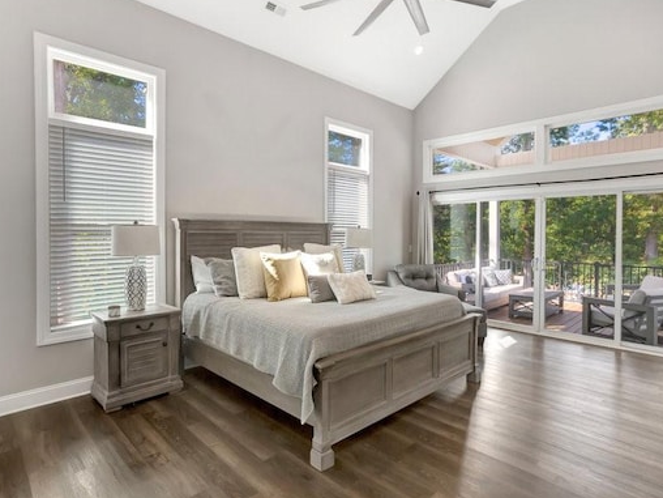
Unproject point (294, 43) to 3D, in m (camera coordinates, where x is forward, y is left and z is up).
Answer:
(4.61, 0.46, 2.50)

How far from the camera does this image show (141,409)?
121 inches

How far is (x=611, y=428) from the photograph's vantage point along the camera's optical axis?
2889 mm

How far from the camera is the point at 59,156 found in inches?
125

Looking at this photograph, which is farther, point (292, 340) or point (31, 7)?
point (31, 7)

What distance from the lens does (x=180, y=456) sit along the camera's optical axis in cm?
243

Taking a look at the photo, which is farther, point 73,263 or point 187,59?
point 187,59

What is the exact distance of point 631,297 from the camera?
4.92 meters

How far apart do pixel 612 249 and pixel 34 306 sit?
6.32 metres

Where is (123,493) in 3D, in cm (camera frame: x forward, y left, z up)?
(209, 113, -132)

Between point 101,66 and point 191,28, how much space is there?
3.43 feet

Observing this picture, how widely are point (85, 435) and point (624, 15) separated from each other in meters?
7.02

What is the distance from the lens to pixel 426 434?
276 centimetres

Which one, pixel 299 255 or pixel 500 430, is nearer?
pixel 500 430

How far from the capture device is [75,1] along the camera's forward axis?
10.5 feet

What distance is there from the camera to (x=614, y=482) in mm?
2251

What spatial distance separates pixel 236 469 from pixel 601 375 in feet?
12.1

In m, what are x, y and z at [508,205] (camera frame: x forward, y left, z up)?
(5.84, -2.66, 0.65)

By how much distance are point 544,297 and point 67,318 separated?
19.0 ft

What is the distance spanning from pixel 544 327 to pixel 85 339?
5.66 m

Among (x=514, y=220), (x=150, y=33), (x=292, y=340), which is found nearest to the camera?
(x=292, y=340)

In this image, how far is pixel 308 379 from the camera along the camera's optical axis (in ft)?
7.65

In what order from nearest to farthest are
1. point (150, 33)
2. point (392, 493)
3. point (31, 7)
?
point (392, 493), point (31, 7), point (150, 33)
